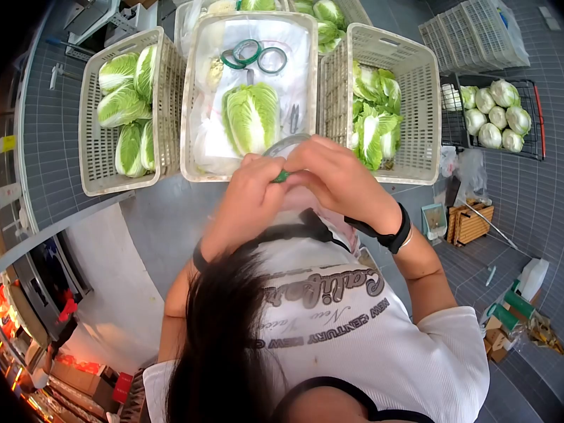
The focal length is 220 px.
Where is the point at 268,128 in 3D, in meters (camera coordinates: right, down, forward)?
(-0.040, -0.232, 0.577)

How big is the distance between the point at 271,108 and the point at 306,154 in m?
0.45

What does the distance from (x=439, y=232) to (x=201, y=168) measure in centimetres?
188.4

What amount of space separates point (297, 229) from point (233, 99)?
1.400ft

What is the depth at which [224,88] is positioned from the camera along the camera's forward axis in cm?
59.8

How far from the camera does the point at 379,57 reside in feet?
2.52

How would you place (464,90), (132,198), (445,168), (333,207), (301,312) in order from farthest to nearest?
(445,168) → (132,198) → (464,90) → (333,207) → (301,312)

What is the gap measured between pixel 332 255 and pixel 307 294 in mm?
140

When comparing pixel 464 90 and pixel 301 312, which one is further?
pixel 464 90

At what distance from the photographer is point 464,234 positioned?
1422 millimetres

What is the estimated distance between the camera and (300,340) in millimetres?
169

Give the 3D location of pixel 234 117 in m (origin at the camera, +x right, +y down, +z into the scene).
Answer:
(-0.135, -0.261, 0.557)

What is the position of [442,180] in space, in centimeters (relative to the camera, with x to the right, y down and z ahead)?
(140.8, -28.4, 152.2)

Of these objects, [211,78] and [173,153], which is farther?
[173,153]

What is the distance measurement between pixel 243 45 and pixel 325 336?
0.81 m

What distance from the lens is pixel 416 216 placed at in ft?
5.32

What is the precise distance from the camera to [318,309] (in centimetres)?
18.7

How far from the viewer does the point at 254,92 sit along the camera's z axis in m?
0.55

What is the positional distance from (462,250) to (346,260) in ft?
6.51

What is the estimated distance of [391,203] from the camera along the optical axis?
242 mm

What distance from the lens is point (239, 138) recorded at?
0.58 m

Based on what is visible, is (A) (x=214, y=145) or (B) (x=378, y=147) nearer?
(A) (x=214, y=145)

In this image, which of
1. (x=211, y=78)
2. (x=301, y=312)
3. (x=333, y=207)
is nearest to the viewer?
(x=301, y=312)
